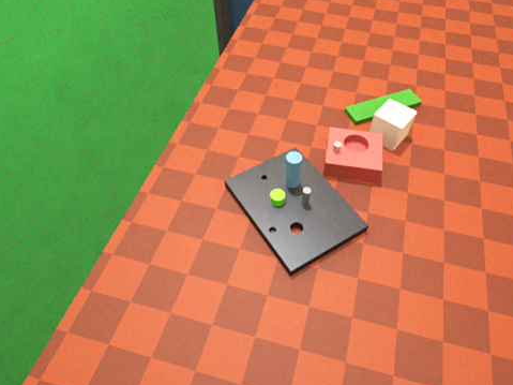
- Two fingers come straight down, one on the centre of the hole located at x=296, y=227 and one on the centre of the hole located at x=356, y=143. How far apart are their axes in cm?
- 12.6 centimeters
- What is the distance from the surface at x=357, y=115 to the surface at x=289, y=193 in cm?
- 15.4 centimeters
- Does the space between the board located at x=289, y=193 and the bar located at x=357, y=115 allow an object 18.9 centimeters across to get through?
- Nope
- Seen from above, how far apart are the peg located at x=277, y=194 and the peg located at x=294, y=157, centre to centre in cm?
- 2.9 centimeters
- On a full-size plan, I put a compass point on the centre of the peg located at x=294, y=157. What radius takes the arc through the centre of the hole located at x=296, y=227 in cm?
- 5.8 centimeters
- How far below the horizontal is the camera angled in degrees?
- 52°
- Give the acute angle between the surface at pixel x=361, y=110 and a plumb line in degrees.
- 90°
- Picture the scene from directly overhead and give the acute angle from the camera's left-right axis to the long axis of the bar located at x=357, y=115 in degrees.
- 22°
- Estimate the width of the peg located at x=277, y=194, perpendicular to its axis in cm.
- 1.5 centimeters
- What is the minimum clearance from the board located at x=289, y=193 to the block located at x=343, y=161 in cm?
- 0.6 centimeters
